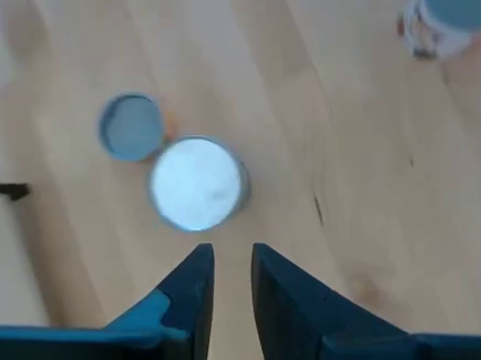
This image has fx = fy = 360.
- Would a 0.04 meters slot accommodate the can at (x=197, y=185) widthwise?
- nope
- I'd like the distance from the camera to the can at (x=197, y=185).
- 25.1 centimeters
